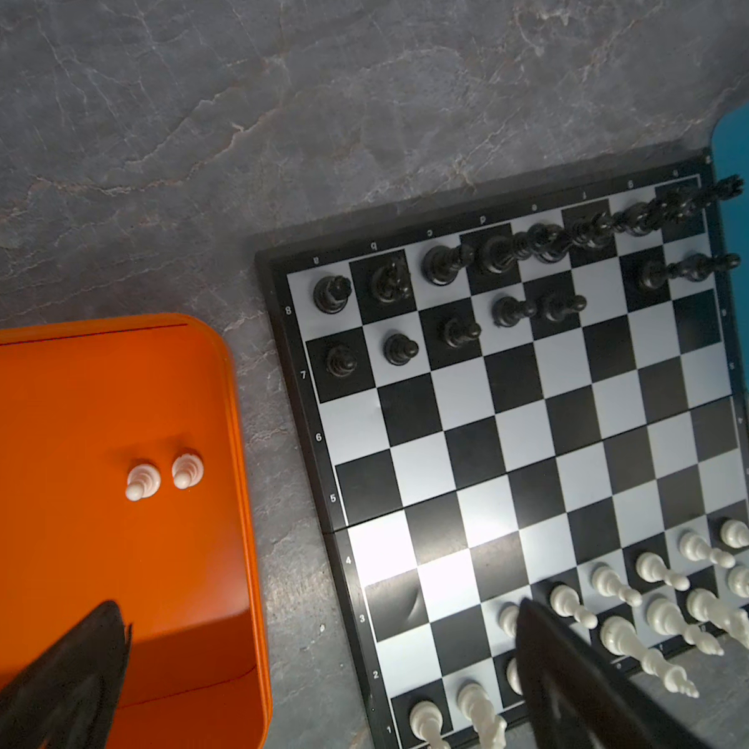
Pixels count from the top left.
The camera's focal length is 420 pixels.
Q: From the camera's angle, does the square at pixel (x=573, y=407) head right if it's pushed at the white pawn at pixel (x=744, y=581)?
A: yes
Q: With respect to the white pawn, does a rightward slide of the gripper in the camera image move it away from it or toward it?
A: toward it
Q: If the gripper needs to reach the square, does it go right or left from the camera's viewpoint?
A: right
Q: If the image were rotated a full 360 degrees, which side would the board at pixel (x=532, y=456) be on, left or right?
A: right
